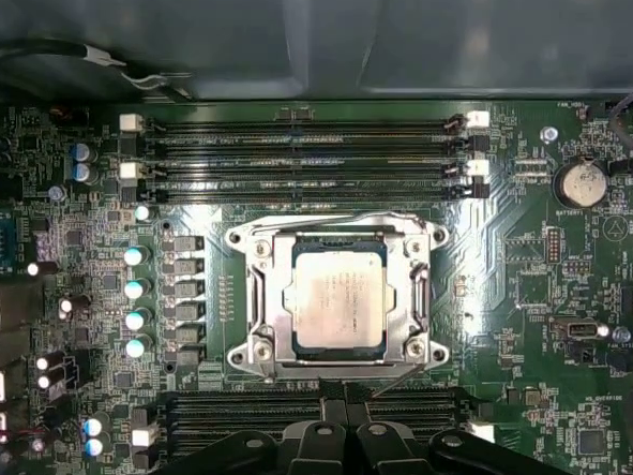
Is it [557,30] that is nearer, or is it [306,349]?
[557,30]

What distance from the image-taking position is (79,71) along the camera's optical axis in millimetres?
164

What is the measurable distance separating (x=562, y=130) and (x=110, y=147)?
214 millimetres

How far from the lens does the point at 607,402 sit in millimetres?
203

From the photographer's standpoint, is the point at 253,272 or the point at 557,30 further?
the point at 253,272

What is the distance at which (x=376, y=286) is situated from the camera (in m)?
0.192

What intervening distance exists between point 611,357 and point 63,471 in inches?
10.57

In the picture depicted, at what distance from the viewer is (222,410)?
0.653 ft

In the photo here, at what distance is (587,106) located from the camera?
199mm

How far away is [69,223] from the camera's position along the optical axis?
19.9 centimetres

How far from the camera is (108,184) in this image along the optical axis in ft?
0.648

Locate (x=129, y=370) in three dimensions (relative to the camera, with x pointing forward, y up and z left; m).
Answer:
(0.200, -0.063, 0.089)

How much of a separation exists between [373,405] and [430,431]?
2.9 centimetres

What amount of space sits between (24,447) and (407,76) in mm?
243

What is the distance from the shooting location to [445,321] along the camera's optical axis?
0.201m

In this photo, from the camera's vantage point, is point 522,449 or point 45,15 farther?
point 522,449

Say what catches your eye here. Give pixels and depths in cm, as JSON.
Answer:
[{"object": "socket", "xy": [256, 297], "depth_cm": 19.5}, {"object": "cpu", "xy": [338, 303], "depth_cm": 19.2}, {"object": "round battery", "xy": [584, 183], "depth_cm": 19.4}]

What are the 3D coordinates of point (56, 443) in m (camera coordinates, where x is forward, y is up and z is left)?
(0.201, -0.098, 0.124)
